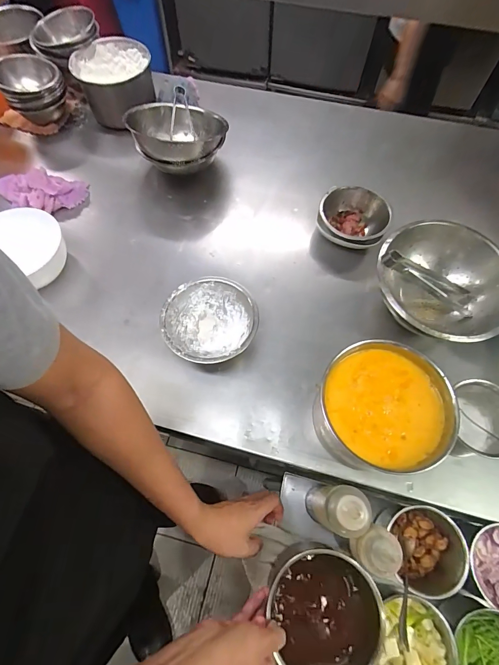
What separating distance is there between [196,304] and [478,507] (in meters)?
0.60

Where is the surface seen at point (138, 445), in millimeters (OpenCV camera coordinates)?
(-131, 134, 403)

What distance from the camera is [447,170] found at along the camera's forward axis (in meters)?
1.07

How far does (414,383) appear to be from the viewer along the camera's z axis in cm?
53.0

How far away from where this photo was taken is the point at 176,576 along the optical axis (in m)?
1.21

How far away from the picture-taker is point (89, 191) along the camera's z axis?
0.84 m

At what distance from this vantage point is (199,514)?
1.533ft

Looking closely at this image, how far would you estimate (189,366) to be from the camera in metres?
0.65

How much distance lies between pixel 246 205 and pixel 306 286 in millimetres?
268

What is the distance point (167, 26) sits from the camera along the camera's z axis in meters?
2.01

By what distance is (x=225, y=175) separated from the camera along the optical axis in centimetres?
85.0

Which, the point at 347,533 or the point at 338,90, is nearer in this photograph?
the point at 347,533

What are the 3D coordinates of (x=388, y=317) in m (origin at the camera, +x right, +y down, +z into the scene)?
(0.281, -0.031, 0.683)

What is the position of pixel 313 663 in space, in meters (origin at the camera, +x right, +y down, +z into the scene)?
(0.086, 0.443, 0.454)

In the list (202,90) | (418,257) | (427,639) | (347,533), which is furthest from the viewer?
(202,90)

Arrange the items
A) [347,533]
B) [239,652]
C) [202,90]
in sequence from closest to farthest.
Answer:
[239,652]
[347,533]
[202,90]

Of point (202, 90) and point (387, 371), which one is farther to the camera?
point (202, 90)

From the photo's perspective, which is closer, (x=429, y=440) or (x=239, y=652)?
(x=239, y=652)

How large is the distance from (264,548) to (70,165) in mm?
1016

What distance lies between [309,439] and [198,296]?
339 mm

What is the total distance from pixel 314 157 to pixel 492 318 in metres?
0.64

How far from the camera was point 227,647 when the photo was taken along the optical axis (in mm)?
372

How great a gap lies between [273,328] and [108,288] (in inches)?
14.27
